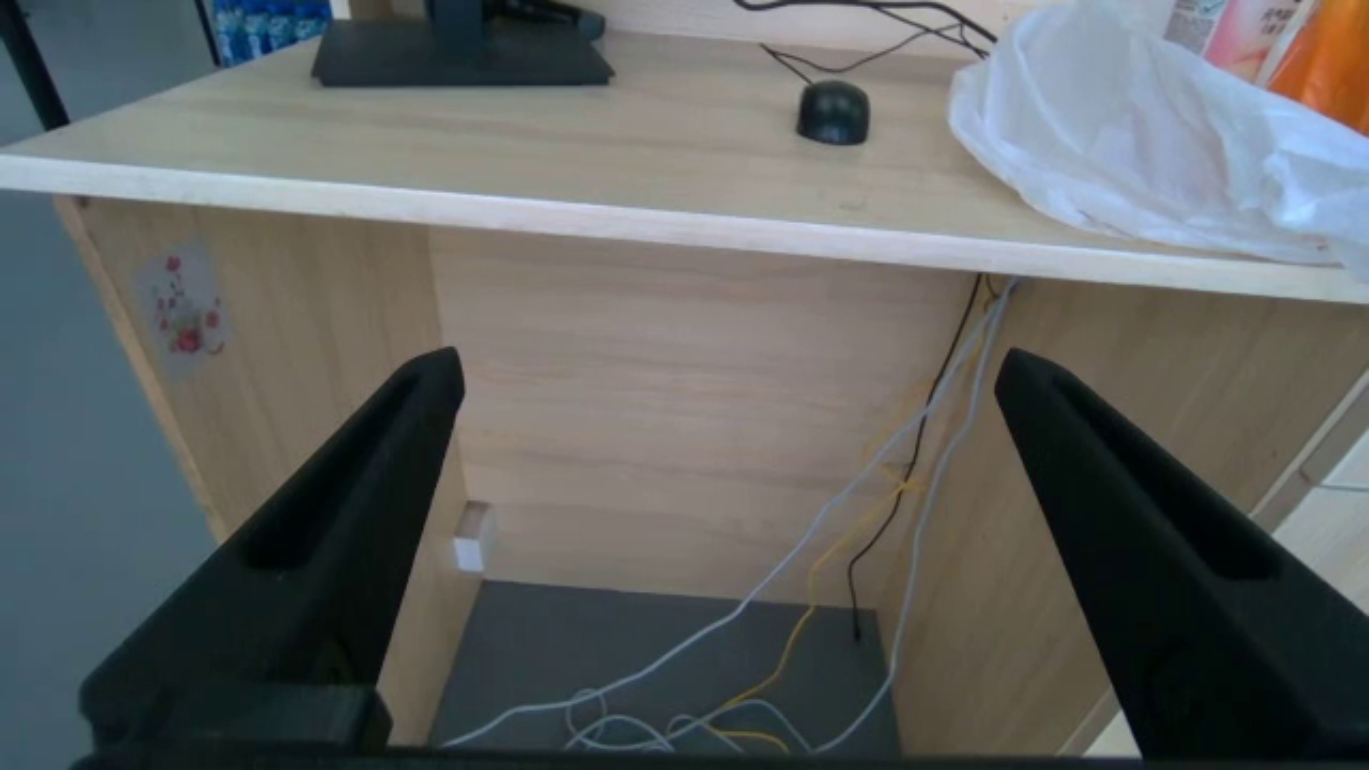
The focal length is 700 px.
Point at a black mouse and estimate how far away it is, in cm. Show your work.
Pixel: (831, 112)
Endpoints: (798, 112), (869, 112)
Span in the image = 869 - 798 = 71 px
Actual span ≈ 5.1 cm
Distance from the camera = focal length × actual span / span in the image = 700 × 5.1 / 71 = 50.3 cm
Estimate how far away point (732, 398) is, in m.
1.055
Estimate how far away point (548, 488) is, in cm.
120.7
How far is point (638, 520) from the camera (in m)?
1.246
